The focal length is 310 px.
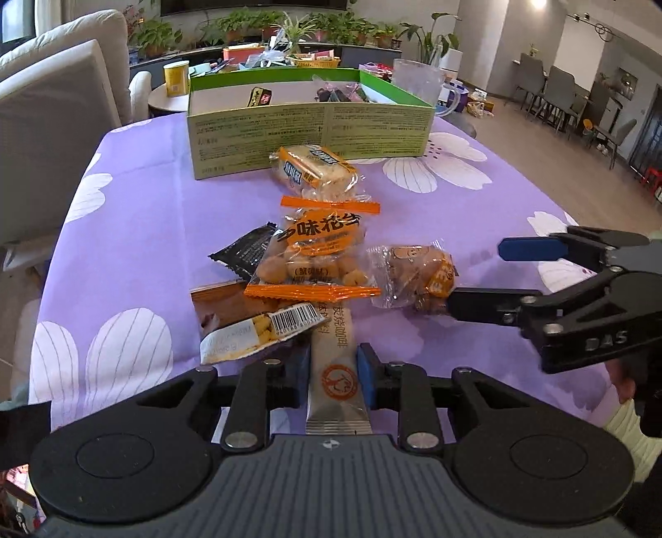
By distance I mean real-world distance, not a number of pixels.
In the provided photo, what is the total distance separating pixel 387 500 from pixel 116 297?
20.7cm

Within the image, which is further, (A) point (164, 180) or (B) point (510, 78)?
(B) point (510, 78)

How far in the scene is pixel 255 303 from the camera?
6.48 inches

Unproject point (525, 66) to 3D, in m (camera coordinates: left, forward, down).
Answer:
(-2.518, 2.694, -2.727)

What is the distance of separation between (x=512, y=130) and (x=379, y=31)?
162.6 cm

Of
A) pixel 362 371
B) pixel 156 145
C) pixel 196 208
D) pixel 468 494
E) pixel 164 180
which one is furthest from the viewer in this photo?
pixel 156 145

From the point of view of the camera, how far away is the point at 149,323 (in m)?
0.168

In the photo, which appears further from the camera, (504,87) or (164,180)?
(504,87)

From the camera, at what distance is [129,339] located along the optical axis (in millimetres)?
158

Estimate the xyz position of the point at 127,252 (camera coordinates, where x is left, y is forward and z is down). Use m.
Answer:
(0.159, 0.205, -0.019)

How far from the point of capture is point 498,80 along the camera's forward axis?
3278mm

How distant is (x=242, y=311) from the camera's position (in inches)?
6.33

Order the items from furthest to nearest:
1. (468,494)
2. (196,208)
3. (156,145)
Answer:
1. (156,145)
2. (196,208)
3. (468,494)

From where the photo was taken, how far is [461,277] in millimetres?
223

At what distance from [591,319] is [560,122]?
4.698 metres

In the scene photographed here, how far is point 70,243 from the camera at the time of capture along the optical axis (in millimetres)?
203

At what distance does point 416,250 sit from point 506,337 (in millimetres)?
91

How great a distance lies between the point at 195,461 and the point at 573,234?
26.0 centimetres

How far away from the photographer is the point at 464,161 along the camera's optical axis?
37.8 cm

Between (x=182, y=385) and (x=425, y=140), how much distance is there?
0.372 m

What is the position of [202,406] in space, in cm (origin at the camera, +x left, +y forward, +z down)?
(3.5, 7.6, 3.6)

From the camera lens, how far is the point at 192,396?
0.245 ft

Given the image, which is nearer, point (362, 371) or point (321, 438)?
point (321, 438)
